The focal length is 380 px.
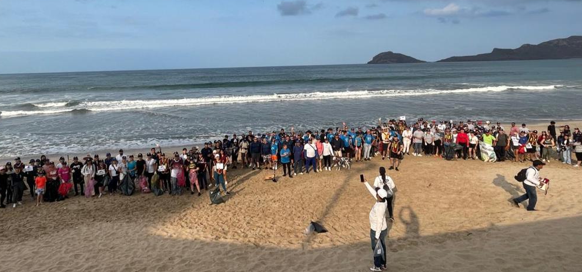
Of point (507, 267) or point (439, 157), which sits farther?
point (439, 157)

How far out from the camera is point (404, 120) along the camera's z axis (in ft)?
53.6

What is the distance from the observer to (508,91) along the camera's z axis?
41445 millimetres

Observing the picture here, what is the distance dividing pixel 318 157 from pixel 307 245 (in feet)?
17.6

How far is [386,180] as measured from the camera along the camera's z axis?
23.7 feet

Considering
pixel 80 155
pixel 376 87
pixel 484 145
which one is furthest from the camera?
pixel 376 87

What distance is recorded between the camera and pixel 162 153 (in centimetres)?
1181

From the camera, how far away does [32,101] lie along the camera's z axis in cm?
3835

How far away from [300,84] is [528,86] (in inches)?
1106

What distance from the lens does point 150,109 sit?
31.4m

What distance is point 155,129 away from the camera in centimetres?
2259

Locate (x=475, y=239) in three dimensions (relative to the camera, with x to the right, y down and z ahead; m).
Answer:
(3.61, 2.03, 7.73)

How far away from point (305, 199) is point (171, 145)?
10.6 meters

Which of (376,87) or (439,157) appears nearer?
(439,157)

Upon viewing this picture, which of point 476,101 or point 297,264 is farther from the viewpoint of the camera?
point 476,101

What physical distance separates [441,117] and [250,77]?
52077 mm

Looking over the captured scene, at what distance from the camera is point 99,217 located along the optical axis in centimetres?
977

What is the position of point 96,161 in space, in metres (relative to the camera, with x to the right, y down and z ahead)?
(-5.89, 0.76, 11.36)

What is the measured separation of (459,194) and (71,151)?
16453 millimetres

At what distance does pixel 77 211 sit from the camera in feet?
33.5

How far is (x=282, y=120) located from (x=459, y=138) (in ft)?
43.4

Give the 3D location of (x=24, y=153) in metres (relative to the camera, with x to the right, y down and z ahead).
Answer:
(-12.23, 0.81, 17.13)

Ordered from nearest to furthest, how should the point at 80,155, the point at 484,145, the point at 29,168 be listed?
the point at 29,168 → the point at 484,145 → the point at 80,155
